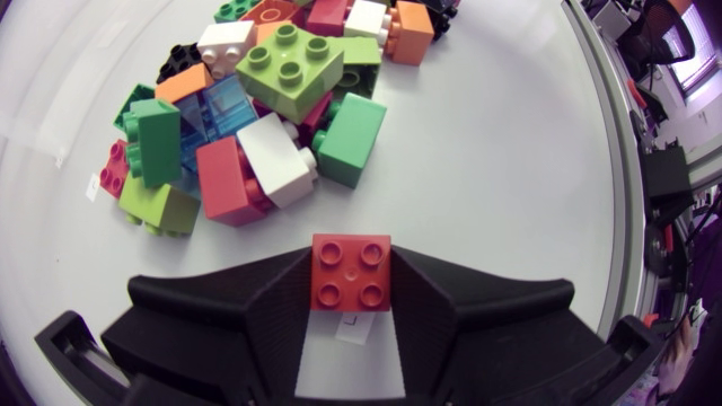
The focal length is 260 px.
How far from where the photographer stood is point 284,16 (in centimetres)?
13.9

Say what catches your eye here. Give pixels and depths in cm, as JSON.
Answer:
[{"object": "red four-stud brick", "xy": [352, 262], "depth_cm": 9.7}]

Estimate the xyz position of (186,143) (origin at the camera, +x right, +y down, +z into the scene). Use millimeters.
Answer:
(-72, -18, 96)

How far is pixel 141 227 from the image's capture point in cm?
11.2

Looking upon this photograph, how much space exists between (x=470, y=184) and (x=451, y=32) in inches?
5.06

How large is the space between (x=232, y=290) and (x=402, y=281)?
0.178ft

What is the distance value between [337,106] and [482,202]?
9.5 centimetres

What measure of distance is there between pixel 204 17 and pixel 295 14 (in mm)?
101

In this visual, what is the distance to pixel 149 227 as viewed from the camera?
0.09 meters

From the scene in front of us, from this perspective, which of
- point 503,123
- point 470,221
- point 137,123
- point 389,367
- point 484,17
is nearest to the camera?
point 137,123

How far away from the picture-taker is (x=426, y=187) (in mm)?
132

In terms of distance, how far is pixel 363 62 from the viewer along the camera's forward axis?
4.42 inches

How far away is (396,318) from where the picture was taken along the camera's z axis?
8.4 cm

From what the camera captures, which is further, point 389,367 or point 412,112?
point 412,112

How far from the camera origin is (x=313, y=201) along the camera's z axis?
12.5 centimetres

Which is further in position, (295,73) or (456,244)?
(456,244)

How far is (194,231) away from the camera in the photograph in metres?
0.12

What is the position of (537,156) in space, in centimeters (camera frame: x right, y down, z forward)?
(13.2, -2.0, 14.5)
